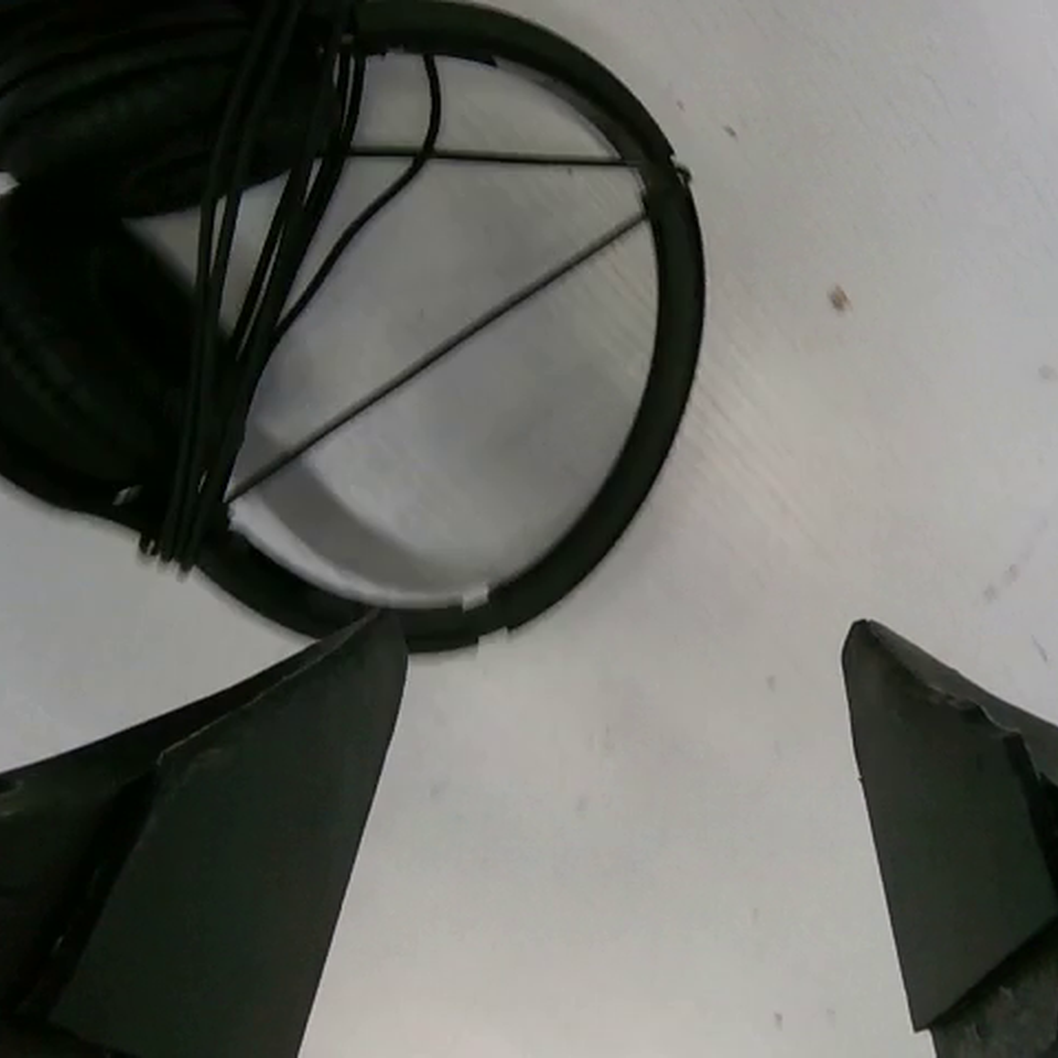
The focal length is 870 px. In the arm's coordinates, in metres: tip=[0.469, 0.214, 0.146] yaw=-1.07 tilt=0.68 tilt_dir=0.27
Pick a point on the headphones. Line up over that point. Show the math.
Headphones: pixel (122, 111)
Where the gripper would land: (568, 506)
Error right in the picture ≈ -0.092 m
Error up in the picture ≈ 0.095 m
Picture right, in the arm's axes = (cos(yaw), sin(yaw)) = (cos(-1.07), sin(-1.07)) = (0.480, -0.877)
Picture up, in the arm's axes = (-sin(yaw), cos(yaw)) = (0.877, 0.480)
Move = error right × picture right + error up × picture up = -0.092 × (0.480, -0.877) + 0.095 × (0.877, 0.480) = (0.039, 0.126) m
Target = tip + move = (0.469, 0.214) + (0.039, 0.126) = (0.508, 0.340) m
Distance to move = √(0.039² + 0.126²) = 0.132 m
Lined up already (within 0.02 m)? 0.132 ≥ 0.02, so no
